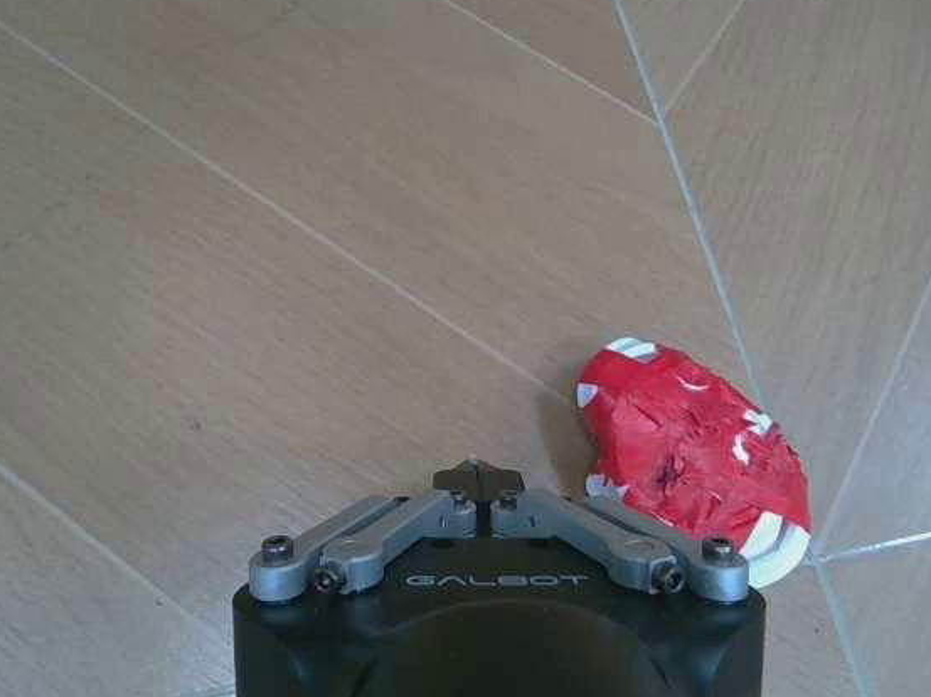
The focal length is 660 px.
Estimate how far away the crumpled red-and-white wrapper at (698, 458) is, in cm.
22.3
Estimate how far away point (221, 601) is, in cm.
22.8
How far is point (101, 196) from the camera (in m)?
0.28
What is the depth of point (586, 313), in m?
0.28
